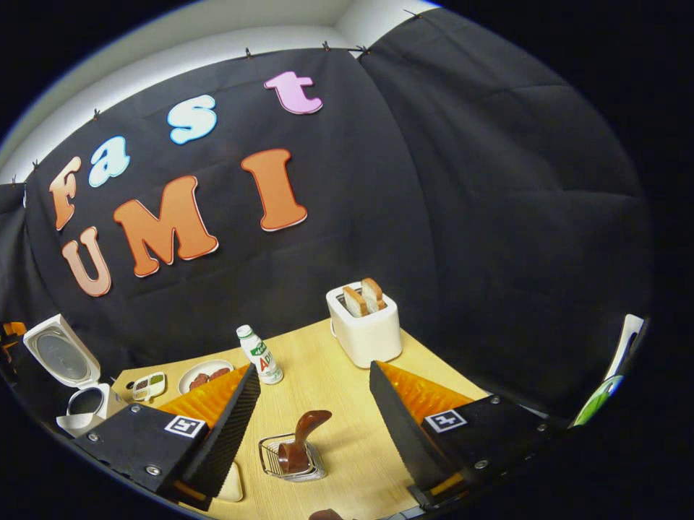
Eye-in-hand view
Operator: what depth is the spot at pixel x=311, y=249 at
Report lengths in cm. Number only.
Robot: 80.8
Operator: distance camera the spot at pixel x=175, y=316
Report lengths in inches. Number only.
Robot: 26.3
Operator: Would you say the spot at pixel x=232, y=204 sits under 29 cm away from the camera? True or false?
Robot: false
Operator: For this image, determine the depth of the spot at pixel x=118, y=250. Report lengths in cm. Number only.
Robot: 52.9
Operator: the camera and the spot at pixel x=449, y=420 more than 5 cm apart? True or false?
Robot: true
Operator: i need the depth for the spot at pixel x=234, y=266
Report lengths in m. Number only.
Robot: 0.723
